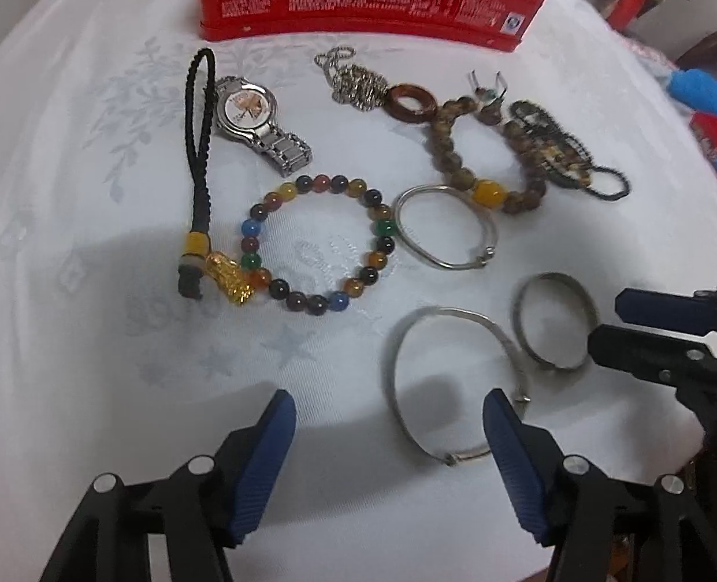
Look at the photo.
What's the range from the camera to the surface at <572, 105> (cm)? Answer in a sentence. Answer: The depth is 21.6 cm.
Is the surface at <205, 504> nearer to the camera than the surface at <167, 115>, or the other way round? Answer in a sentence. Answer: It looks like the surface at <205, 504> is nearer.
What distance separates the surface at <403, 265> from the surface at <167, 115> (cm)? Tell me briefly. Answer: Around 15.3 cm, point to point.
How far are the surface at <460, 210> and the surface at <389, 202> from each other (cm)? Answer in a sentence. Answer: I'd say 3.5 cm.
